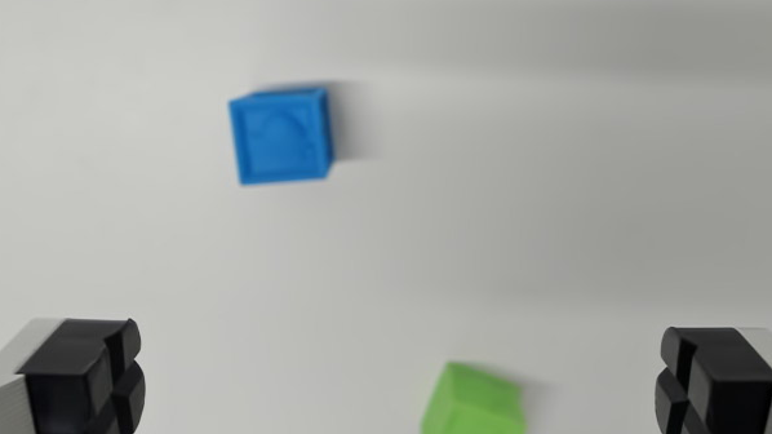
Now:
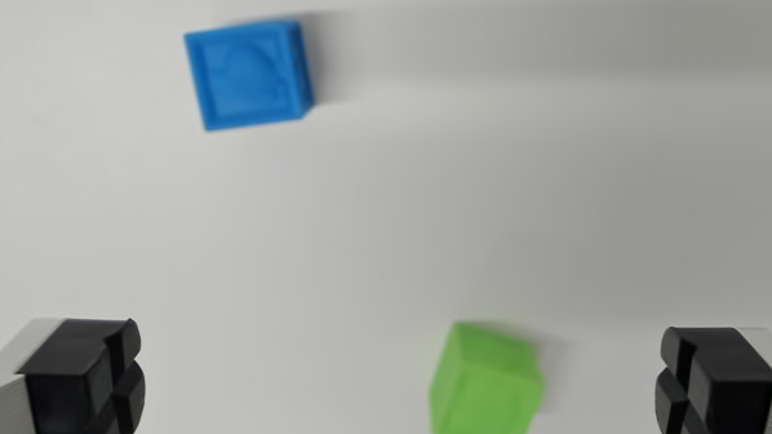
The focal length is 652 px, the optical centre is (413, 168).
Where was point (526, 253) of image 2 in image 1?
[515, 304]
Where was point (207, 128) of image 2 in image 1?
[241, 183]
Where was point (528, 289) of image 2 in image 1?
[515, 336]
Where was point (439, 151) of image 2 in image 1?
[443, 209]
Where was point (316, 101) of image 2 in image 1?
[337, 158]
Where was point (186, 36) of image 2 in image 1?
[230, 103]
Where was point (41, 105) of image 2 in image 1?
[90, 148]
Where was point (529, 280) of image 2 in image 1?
[517, 328]
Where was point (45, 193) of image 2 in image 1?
[87, 226]
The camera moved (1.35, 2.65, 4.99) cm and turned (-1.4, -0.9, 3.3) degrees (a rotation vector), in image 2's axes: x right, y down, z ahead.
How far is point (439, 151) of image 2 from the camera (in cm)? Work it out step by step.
In image 1: (443, 209)
Lens distortion: small
Without the rotation = (443, 209) rotated by (1.4, 0.9, -3.3) degrees = (455, 191)
Disparity in y = 191 − 151 = 40 px
Pixels from centre = 191 − 168 = 23 px
Depth = (focal length × move down − pixels from centre × move ahead) ÷ disparity = (652 × 2.65 − 23 × 4.99) ÷ 40 = (1727.8 − 114.77) ÷ 40 = 1613.03 ÷ 40 = 40.3 cm
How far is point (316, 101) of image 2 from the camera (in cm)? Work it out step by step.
In image 1: (337, 158)
Lens distortion: small
Without the rotation = (337, 158) rotated by (1.4, 0.9, -3.3) degrees = (346, 146)
Disparity in y = 146 − 101 = 45 px
Pixels from centre = 146 − 168 = -22 px
Depth = (focal length × move down − pixels from centre × move ahead) ÷ disparity = (652 × 2.65 − (-22) × 4.99) ÷ 45 = (1727.8 − (-109.78)) ÷ 45 = 1837.58 ÷ 45 = 40.8 cm
